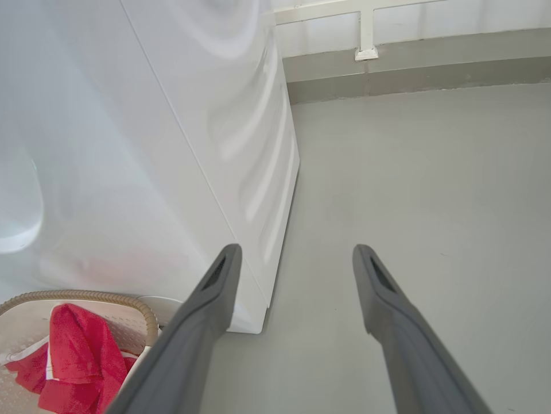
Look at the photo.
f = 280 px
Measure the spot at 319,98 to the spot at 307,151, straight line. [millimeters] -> 268 mm
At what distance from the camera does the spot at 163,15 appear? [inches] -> 7.8 in
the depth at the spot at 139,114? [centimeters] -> 18.0 cm
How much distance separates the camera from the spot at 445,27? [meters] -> 0.885 m
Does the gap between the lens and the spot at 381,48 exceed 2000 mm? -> nope
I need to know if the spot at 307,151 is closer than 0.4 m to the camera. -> nope
